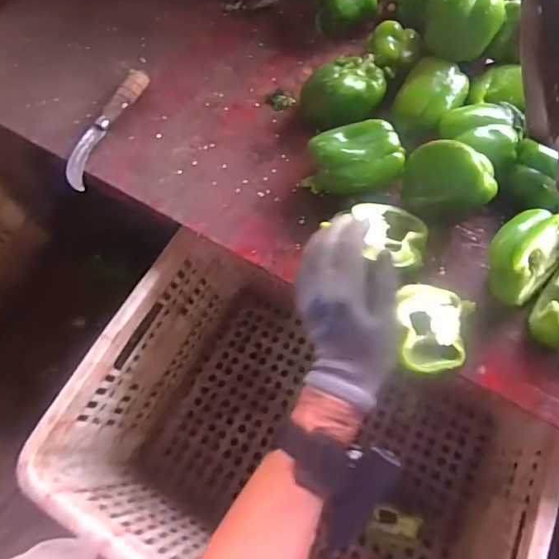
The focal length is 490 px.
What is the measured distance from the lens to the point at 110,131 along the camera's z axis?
70.8 centimetres

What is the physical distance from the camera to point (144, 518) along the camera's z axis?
732 millimetres

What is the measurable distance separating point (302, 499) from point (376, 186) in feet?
1.090

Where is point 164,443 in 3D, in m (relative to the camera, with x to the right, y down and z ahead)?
(-0.192, 0.267, 0.992)

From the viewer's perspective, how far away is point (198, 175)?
66.6 centimetres

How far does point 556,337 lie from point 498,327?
0.068m

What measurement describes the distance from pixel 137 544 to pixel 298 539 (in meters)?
0.292

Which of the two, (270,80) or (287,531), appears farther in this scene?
(270,80)

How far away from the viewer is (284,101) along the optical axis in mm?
691

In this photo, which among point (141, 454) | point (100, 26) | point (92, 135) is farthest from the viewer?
point (141, 454)

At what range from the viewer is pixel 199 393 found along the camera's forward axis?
976 millimetres

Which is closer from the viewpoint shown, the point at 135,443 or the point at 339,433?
the point at 339,433

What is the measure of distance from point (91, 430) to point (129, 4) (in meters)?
0.727

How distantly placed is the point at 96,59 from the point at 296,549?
73.8 centimetres

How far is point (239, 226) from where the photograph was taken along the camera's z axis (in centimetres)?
62.5

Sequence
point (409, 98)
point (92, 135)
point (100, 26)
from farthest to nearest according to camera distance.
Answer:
point (100, 26)
point (92, 135)
point (409, 98)

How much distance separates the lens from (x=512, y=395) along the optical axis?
0.525 meters

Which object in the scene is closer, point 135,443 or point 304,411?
point 304,411

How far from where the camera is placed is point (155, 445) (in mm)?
1001

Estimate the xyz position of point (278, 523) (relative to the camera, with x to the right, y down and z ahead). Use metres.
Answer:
(0.004, 0.162, 0.398)

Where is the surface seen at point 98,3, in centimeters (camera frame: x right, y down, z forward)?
(-35.6, -54.6, 91.2)

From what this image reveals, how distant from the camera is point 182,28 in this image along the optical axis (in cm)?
79.0

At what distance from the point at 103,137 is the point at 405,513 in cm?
71.8
